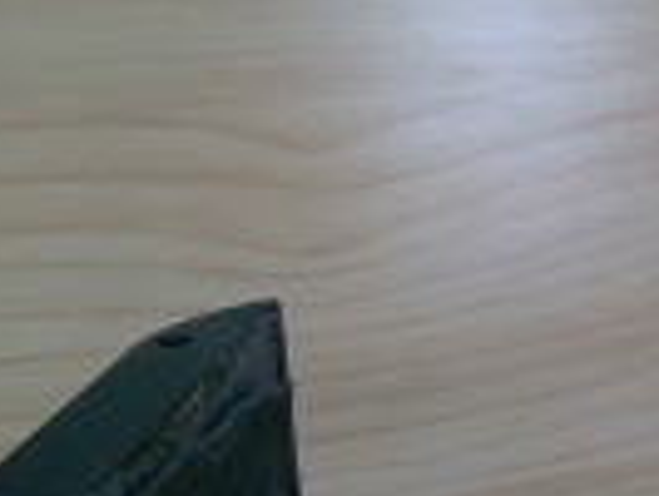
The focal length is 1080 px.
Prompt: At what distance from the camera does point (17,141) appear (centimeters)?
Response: 19.5 centimeters

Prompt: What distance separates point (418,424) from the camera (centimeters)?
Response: 14.9 centimeters

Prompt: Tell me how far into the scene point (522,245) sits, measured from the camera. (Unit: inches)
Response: 6.8 inches

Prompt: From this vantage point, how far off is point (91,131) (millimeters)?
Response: 196 millimeters

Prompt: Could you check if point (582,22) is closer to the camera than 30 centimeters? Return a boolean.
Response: true

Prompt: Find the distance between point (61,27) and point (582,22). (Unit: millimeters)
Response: 97 millimeters

